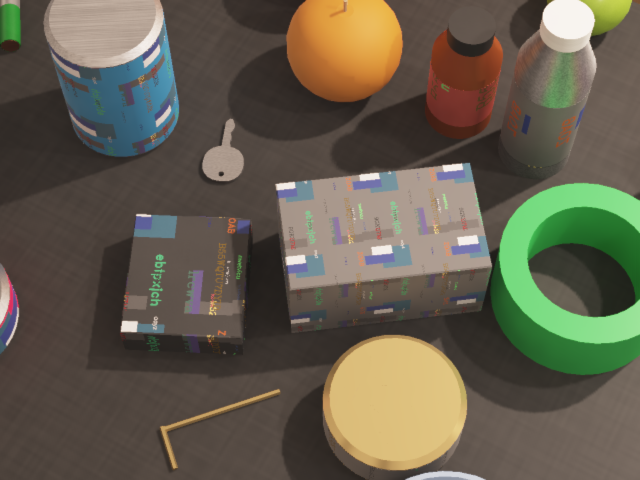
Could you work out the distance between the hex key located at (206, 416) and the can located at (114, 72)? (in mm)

~217 millimeters

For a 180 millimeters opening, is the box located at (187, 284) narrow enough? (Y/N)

Y

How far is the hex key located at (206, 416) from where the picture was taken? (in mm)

~788 millimeters

